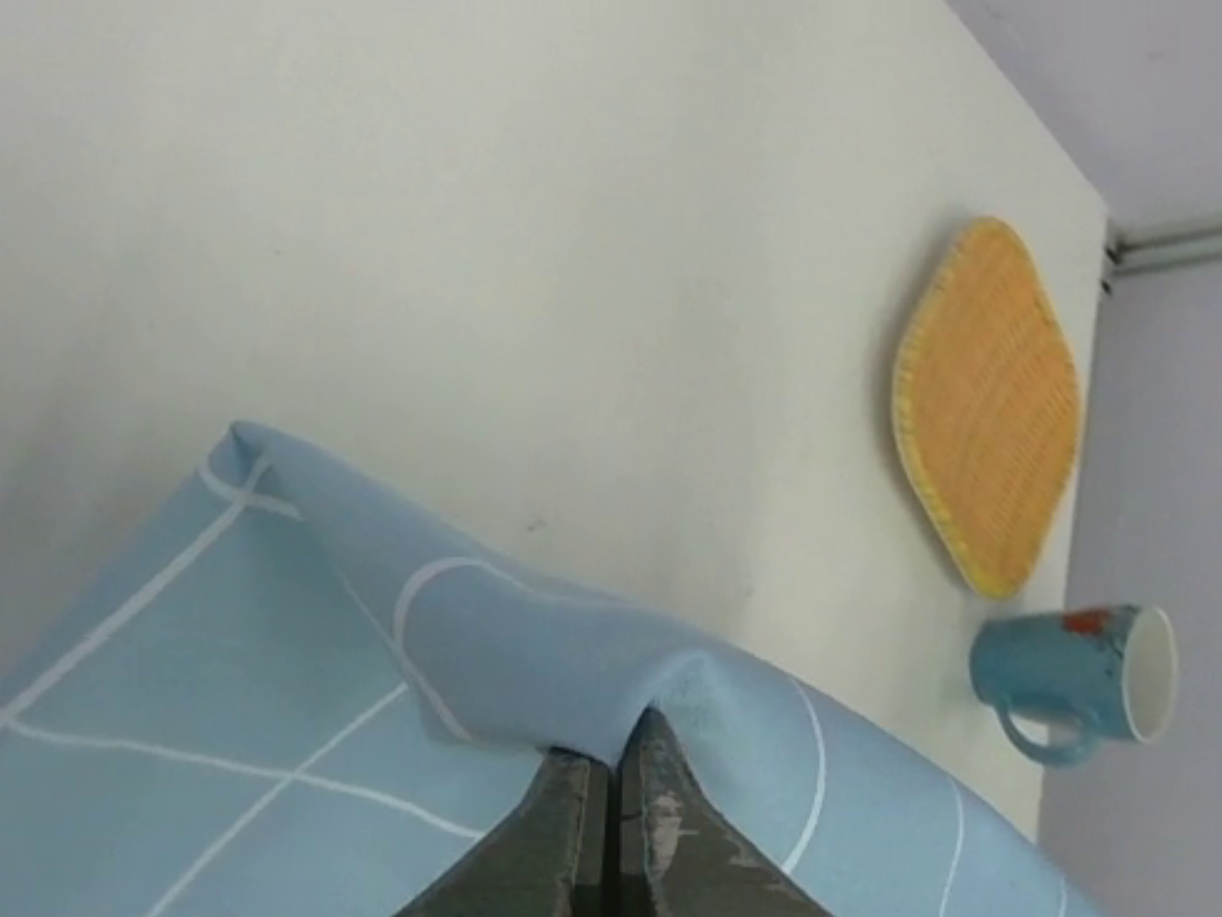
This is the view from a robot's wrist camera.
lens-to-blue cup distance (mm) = 630
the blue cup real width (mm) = 117
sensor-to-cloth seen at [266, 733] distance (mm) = 298
